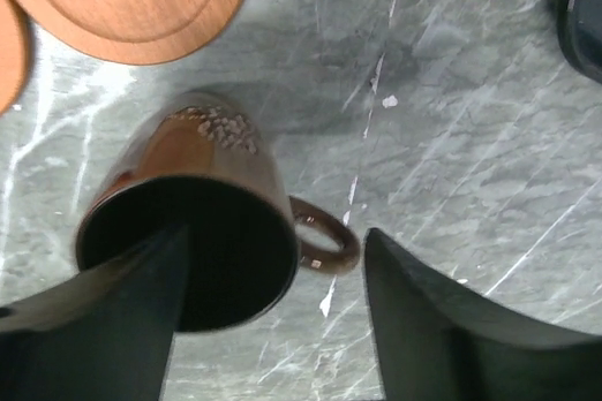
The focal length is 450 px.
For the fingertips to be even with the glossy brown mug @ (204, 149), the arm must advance 0.01 m.
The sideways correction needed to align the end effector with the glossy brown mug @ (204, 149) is 0.02 m left.
